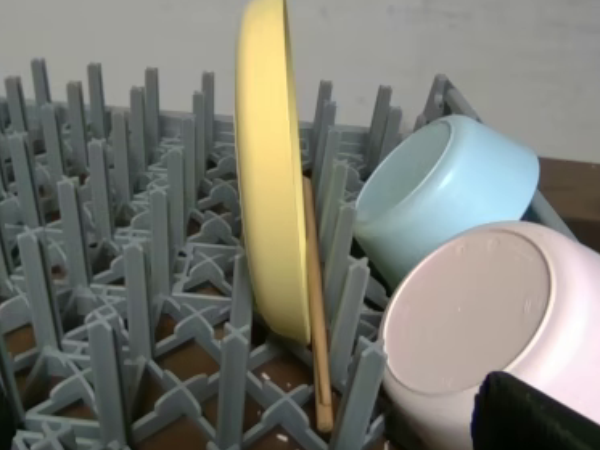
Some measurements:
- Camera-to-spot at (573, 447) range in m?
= 0.07
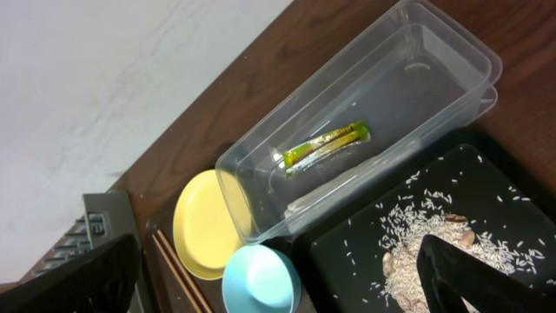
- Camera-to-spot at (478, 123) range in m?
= 0.32
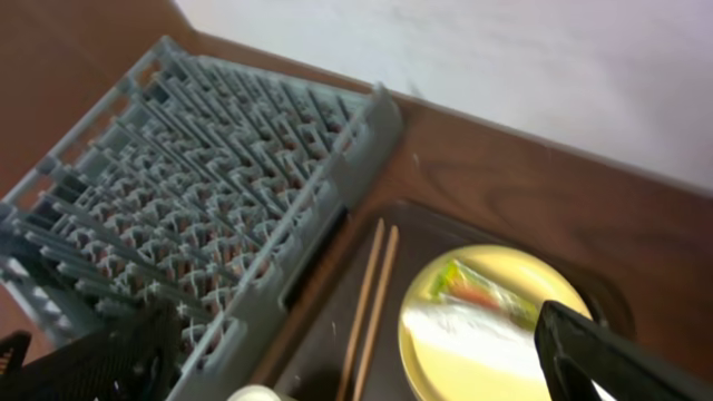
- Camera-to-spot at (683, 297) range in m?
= 0.34
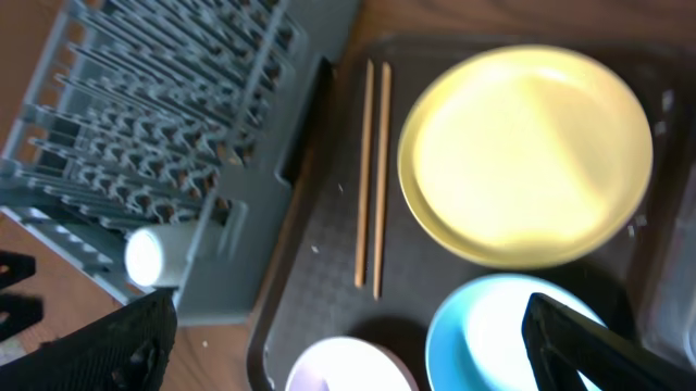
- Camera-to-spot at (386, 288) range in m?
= 0.33
